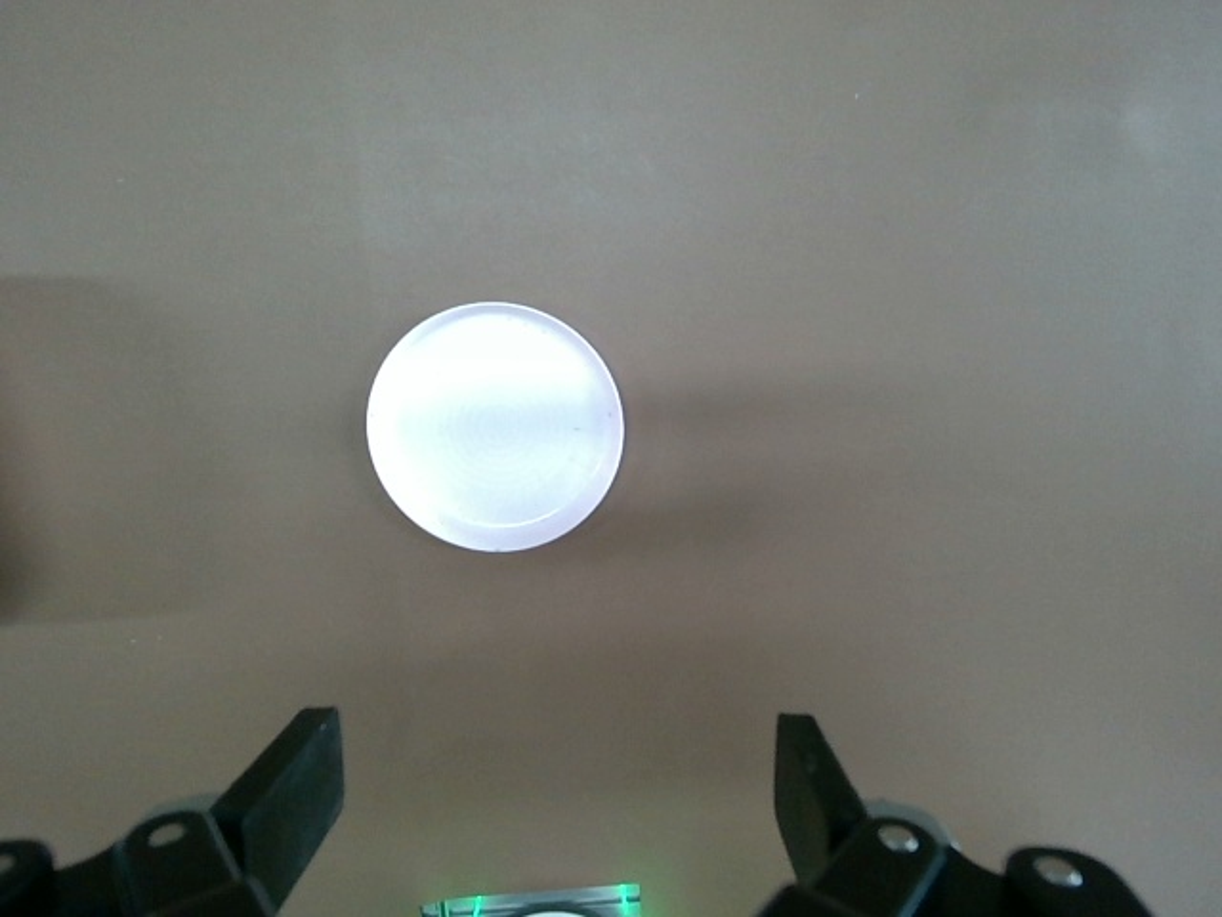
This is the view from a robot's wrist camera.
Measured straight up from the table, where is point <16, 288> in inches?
0.0 inches
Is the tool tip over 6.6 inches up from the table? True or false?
true
